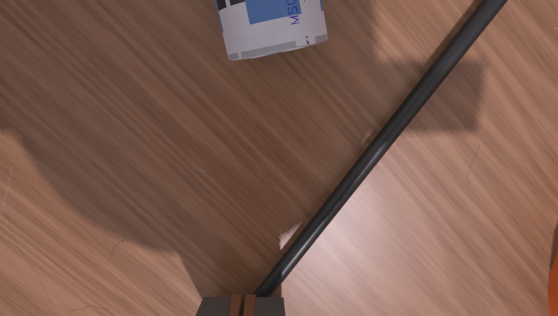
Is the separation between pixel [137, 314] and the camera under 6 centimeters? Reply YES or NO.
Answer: NO.
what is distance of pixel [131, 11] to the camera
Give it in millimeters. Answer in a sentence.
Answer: Pixel [131, 11] lies at roughly 77 millimeters from the camera.
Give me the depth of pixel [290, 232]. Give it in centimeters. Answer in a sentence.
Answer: The camera sees pixel [290, 232] at a depth of 9 centimeters.
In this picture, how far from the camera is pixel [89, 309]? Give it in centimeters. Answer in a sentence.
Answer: The depth of pixel [89, 309] is 10 centimeters.
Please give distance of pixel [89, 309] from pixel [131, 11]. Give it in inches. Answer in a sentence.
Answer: The distance of pixel [89, 309] from pixel [131, 11] is about 3 inches.
